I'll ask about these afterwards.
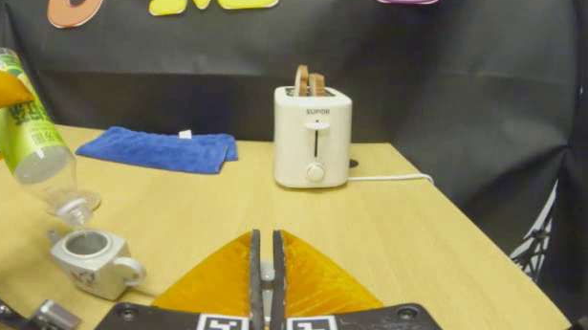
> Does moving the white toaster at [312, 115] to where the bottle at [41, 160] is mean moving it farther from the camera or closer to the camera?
closer
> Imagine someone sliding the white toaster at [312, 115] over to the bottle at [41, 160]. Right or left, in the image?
left
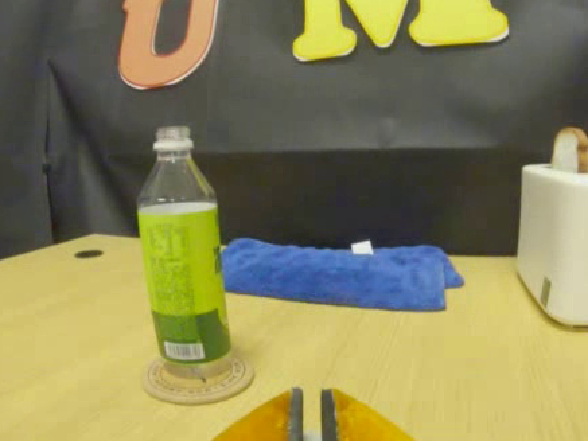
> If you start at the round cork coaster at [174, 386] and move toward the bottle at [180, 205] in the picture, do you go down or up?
up
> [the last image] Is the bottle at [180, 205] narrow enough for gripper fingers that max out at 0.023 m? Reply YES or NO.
NO
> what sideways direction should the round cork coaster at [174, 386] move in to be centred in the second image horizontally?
right
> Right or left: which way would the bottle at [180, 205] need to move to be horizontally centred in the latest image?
right
